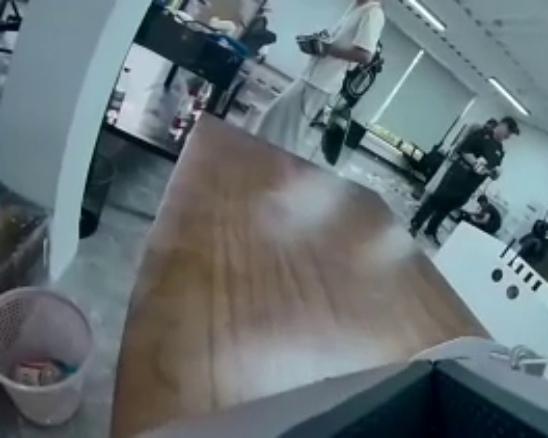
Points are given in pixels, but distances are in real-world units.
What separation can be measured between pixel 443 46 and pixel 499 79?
1.098m

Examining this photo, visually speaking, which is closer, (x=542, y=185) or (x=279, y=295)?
(x=279, y=295)

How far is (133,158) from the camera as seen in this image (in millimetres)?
2042

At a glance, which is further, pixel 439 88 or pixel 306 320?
pixel 439 88

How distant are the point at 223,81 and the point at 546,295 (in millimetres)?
2378

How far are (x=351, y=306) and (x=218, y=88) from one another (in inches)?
44.65

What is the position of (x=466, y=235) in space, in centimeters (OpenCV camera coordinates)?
(157.0, 16.4, 229.0)

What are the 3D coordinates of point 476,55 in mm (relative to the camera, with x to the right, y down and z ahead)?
(2790, -2531, 3621)

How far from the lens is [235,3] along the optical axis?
470.5 centimetres

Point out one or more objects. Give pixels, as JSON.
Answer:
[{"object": "pink mesh wastebasket", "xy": [34, 385]}]

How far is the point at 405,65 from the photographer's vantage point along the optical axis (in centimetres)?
461.4

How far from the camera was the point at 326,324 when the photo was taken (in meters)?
0.387

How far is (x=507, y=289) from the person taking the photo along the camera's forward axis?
1.780 meters

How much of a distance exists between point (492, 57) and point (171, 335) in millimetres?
5113

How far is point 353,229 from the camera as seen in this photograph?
682mm

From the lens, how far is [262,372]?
0.297 metres

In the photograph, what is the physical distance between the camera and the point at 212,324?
1.065 ft

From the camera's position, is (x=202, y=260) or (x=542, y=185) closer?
(x=202, y=260)
